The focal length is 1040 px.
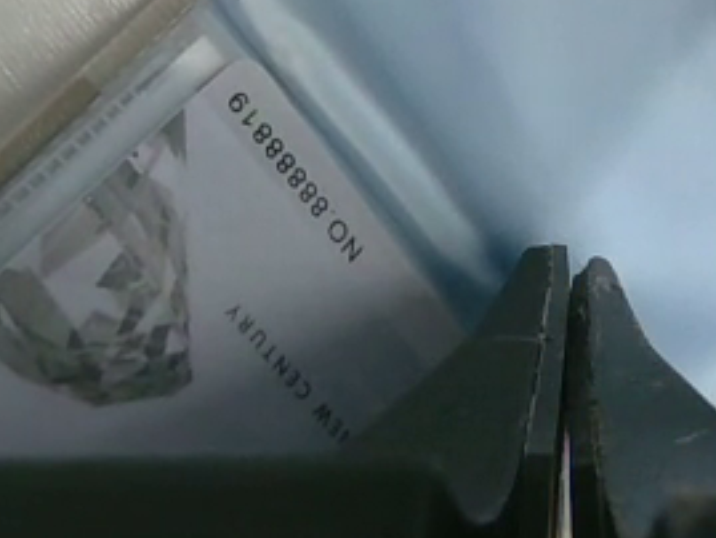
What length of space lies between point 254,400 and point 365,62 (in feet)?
0.14

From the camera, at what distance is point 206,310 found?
0.11 metres

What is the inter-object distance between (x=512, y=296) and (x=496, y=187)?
20mm

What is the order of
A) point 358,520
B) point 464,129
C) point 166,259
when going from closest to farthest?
1. point 358,520
2. point 166,259
3. point 464,129

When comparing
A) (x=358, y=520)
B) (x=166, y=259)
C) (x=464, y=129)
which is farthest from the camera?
(x=464, y=129)

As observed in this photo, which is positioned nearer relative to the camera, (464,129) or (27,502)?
(27,502)

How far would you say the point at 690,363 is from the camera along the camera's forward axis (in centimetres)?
15.4

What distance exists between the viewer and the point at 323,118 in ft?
0.41

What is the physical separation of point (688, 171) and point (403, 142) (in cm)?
4.5

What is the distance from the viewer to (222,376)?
0.374 feet

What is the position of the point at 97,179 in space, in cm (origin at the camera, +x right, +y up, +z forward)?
(-2.5, 0.9, 10.6)

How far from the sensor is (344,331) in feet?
0.40

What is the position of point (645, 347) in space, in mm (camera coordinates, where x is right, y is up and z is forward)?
(29, -8, 105)

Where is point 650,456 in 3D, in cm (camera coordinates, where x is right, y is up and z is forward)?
(2.2, -1.4, 7.9)

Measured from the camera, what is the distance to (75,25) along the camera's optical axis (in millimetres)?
124

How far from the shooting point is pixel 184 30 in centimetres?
11.7

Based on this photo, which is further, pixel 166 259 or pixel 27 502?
pixel 166 259

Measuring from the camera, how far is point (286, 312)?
0.12m

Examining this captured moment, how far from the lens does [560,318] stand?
0.386 ft

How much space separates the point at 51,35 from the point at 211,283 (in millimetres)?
35

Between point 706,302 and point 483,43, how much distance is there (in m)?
0.06

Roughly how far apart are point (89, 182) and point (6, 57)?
0.03m
